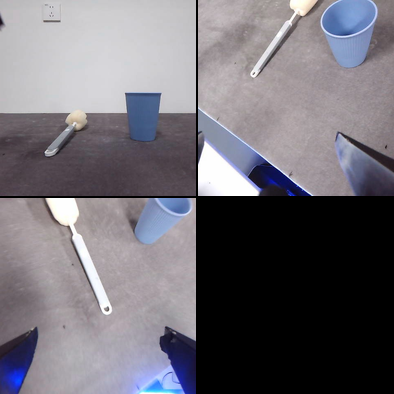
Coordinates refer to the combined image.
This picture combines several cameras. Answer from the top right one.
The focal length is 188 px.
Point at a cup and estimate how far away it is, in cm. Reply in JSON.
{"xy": [349, 31], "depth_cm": 35.5}
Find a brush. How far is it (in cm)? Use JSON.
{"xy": [271, 48], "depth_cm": 45.2}
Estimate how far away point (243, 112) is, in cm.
43.3
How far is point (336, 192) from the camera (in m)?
0.053
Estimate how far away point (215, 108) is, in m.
0.470
